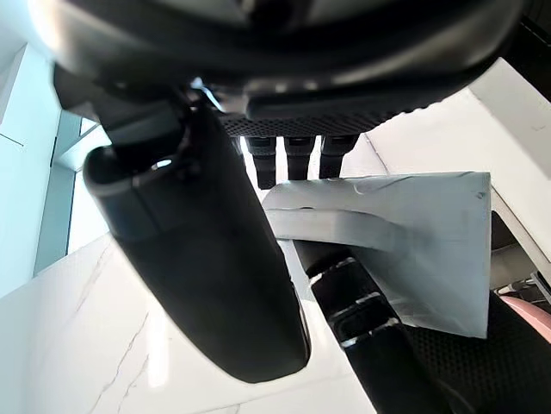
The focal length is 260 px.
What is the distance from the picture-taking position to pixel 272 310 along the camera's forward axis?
0.211 feet

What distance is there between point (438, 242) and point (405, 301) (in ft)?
0.077

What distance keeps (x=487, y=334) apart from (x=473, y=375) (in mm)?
13

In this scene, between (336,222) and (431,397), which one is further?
(336,222)

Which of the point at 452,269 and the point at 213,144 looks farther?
the point at 452,269

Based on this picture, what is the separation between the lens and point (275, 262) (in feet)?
0.211

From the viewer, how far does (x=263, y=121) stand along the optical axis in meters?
0.076

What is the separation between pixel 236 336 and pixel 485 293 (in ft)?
0.242

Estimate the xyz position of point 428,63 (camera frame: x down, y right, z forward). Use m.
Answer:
(-0.027, 0.027, 0.047)

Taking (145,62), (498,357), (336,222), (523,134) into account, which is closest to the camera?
(145,62)

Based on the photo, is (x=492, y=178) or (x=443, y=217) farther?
(x=492, y=178)

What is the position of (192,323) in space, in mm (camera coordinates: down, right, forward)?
(26, -21, 62)

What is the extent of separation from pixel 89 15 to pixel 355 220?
83mm

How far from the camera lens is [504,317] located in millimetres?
77

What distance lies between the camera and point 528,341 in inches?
2.77

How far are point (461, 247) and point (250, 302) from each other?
69 mm

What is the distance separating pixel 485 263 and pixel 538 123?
0.672 ft

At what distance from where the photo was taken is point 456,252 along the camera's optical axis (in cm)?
8.4

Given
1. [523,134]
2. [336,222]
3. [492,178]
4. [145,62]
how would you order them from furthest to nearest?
[492,178]
[523,134]
[336,222]
[145,62]

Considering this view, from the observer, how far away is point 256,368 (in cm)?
7.2

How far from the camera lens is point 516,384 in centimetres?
6.5

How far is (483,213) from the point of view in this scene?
81mm

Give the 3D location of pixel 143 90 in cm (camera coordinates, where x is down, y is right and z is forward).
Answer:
(-2.2, -2.5, 4.8)
